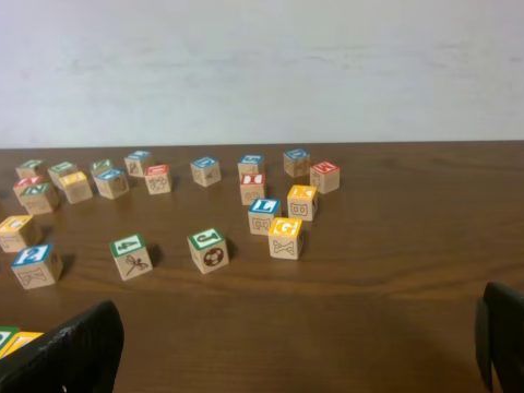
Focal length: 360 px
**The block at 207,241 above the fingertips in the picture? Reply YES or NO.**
YES.

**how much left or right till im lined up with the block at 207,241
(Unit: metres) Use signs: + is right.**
-0.08

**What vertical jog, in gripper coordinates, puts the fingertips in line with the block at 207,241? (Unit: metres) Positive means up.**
-0.12

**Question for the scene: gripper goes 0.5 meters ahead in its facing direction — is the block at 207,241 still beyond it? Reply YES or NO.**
NO.

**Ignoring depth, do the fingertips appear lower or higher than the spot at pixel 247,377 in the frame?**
Higher.

